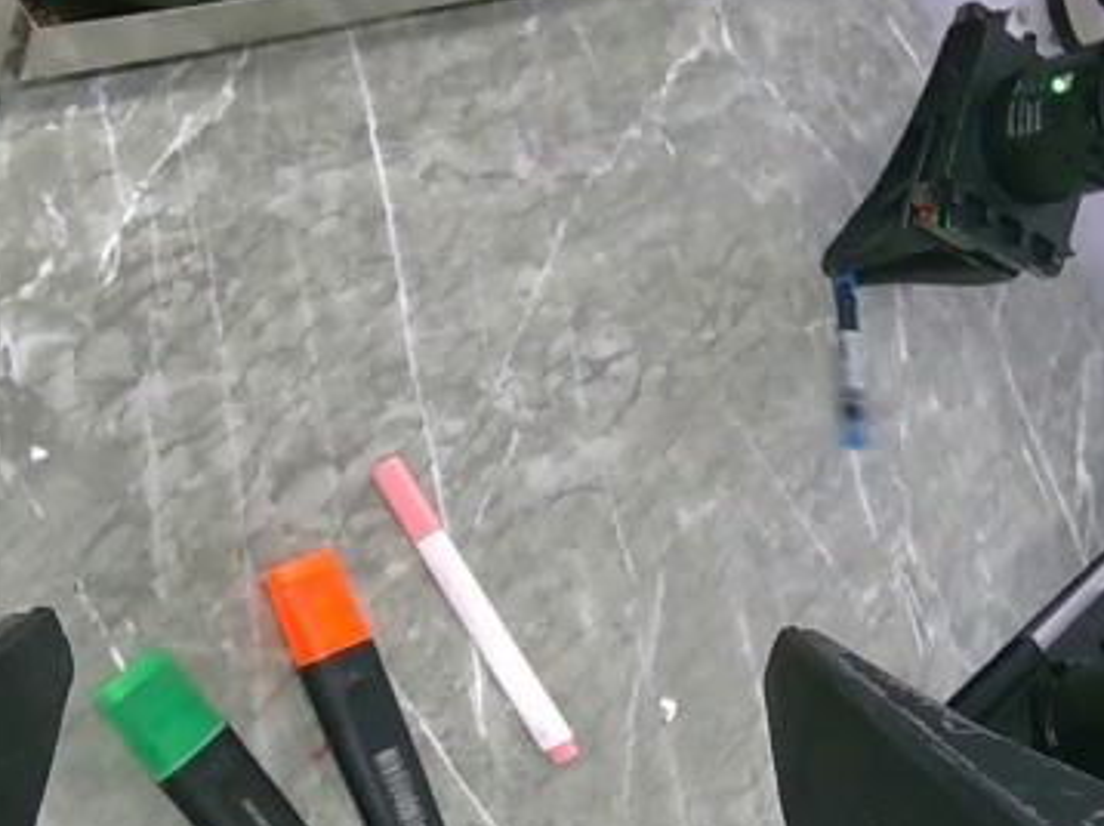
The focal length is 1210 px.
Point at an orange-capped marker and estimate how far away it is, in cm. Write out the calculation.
Position in the image: (328, 636)
Edge pixels: (326, 726), (395, 699)
Size in the image = √((395 - 326)² + (726 - 699)²) = 74 px
True size ≈ 2.4 cm
Distance = focal length · true size / size in the image = 1210 · 2.4 / 74 = 39.2 cm
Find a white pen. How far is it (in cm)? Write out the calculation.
Position in the image: (396, 482)
Edge pixels: (383, 462), (570, 763)
Size in the image = √((570 - 383)² + (763 - 462)²) = 354 px
True size ≈ 12.4 cm
Distance = focal length · true size / size in the image = 1210 · 12.4 / 354 = 42.4 cm
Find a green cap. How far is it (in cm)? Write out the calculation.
Position in the image: (155, 707)
Edge pixels: (127, 672), (193, 753)
Size in the image = √((193 - 127)² + (753 - 672)²) = 104 px
True size ≈ 3.1 cm
Distance = focal length · true size / size in the image = 1210 · 3.1 / 104 = 36.1 cm
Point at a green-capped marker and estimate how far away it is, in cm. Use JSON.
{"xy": [198, 759], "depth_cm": 35.3}
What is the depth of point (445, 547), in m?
0.42
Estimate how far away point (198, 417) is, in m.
0.41
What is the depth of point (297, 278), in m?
0.44
